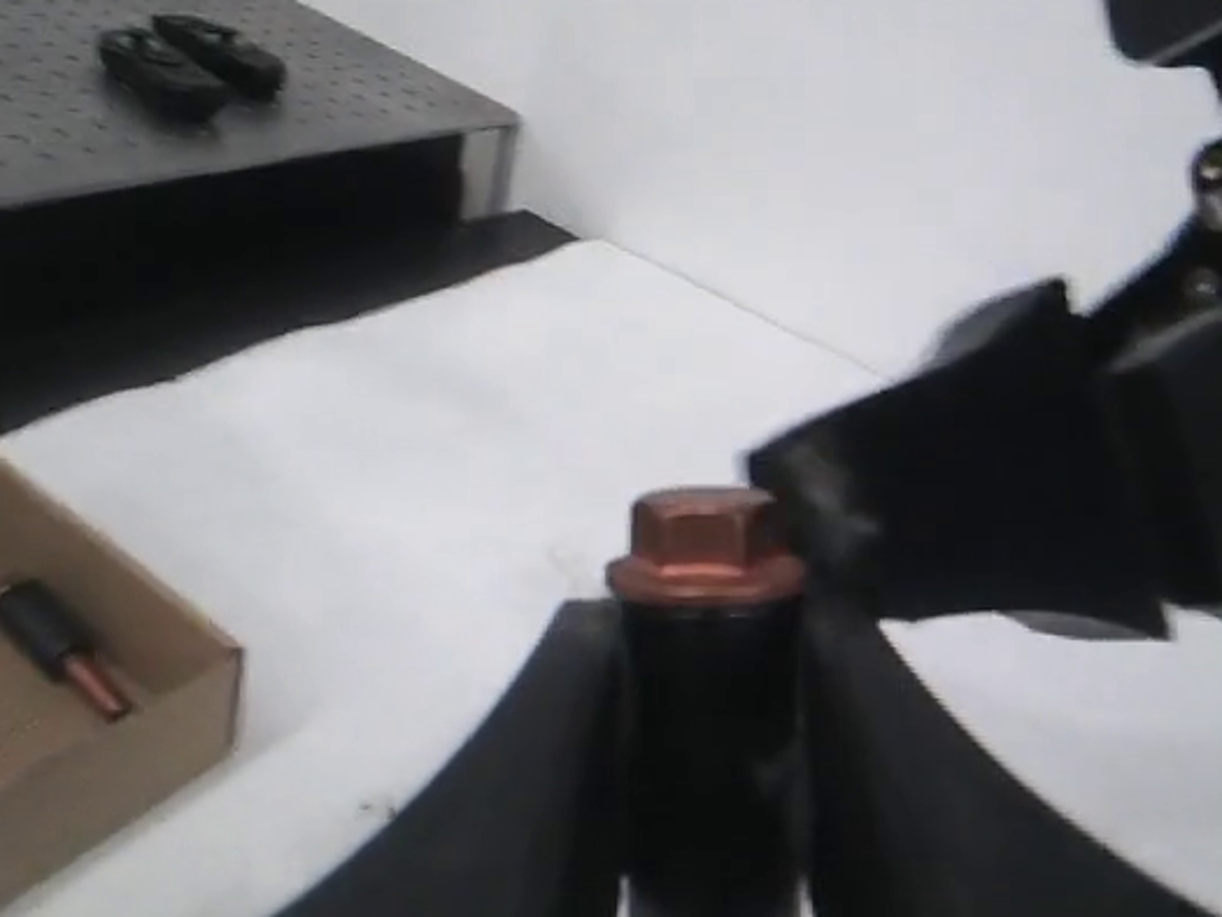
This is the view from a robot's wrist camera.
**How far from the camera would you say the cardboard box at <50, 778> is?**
That's 32.7 cm.

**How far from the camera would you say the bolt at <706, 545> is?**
That's 11.1 cm.

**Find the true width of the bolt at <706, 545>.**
Around 1.6 cm across.

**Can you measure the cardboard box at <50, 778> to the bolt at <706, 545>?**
~30.0 cm

